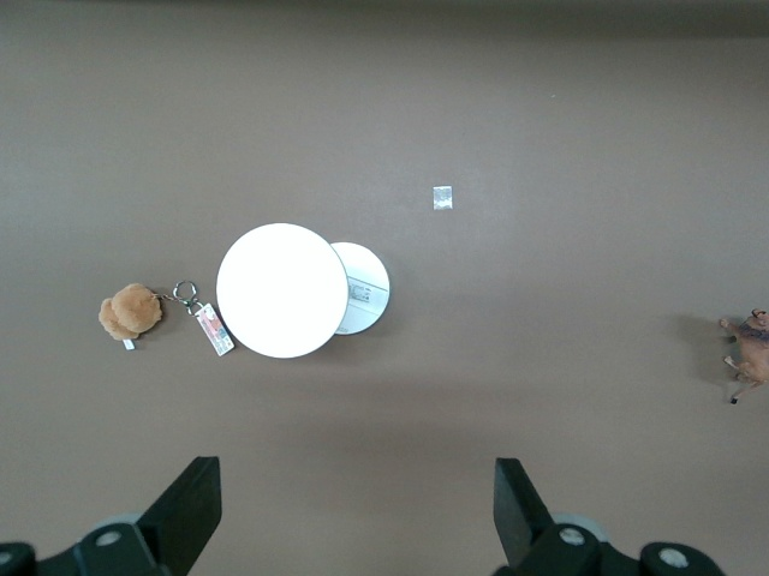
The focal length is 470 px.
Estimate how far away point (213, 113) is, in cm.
62.1
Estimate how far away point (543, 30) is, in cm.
59.5
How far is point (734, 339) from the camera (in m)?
0.602
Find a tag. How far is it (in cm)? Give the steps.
Location: (207, 317)
Endpoints: (202, 308), (227, 350)
Size in pixels = √((227 − 202)² + (350 − 308)²) = 49 px
True size ≈ 6.7 cm
Depth = focal length × true size ÷ size in pixels = 470 × 6.7 ÷ 49 = 64.3 cm
